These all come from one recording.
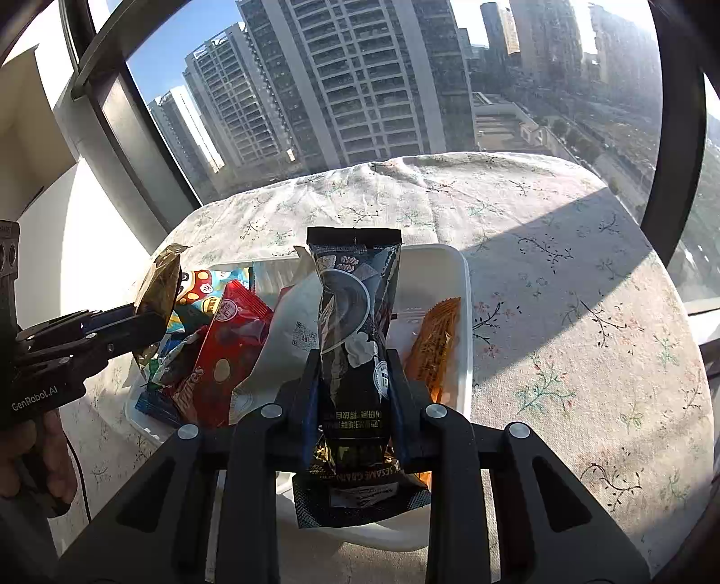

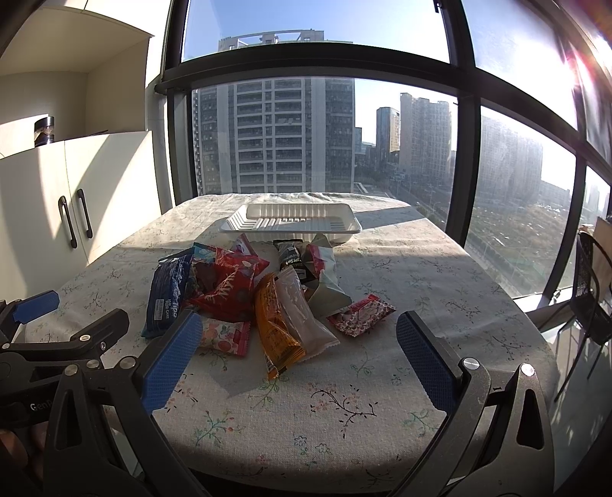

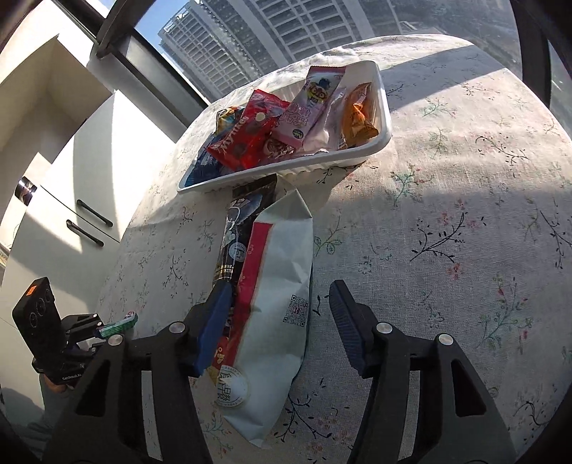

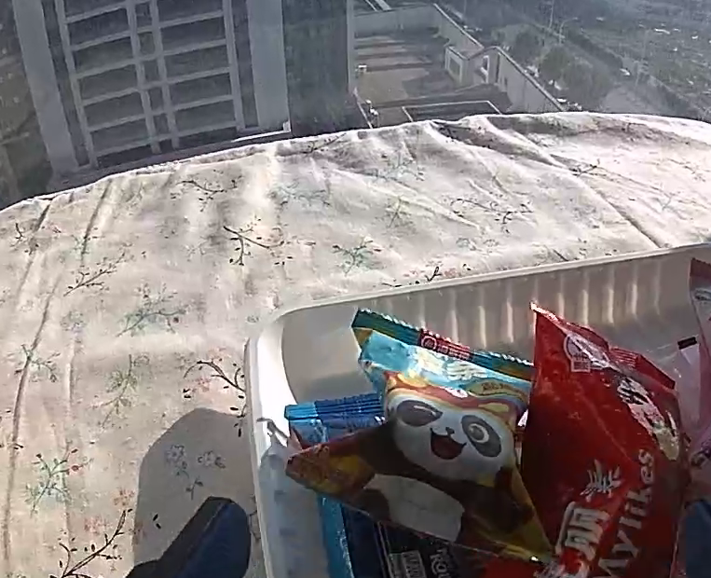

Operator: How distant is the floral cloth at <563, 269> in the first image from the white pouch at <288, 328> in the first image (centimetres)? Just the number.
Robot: 21.9
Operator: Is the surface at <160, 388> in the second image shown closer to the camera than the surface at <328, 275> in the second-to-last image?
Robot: Yes.
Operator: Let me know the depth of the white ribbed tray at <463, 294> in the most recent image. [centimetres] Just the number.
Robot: 26.9
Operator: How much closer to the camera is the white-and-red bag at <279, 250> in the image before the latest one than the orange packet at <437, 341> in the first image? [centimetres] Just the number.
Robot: 2.1
